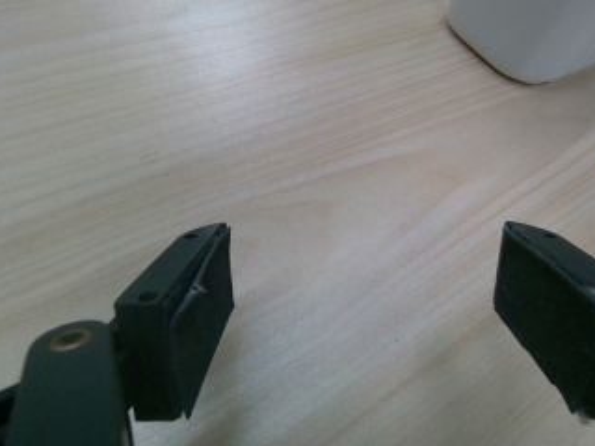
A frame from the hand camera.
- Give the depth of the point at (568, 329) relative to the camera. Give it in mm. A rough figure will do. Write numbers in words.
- Seventy millimetres
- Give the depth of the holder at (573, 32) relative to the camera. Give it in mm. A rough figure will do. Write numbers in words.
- One hundred fifty-nine millimetres
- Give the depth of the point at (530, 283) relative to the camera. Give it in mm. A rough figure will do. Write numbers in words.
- Eighty-one millimetres
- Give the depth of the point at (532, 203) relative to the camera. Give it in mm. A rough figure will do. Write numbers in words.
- One hundred fifty-two millimetres
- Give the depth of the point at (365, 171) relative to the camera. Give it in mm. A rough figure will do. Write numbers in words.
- One hundred fifty-four millimetres
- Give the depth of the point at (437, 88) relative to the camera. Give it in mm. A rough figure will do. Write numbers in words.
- One hundred eighty-one millimetres
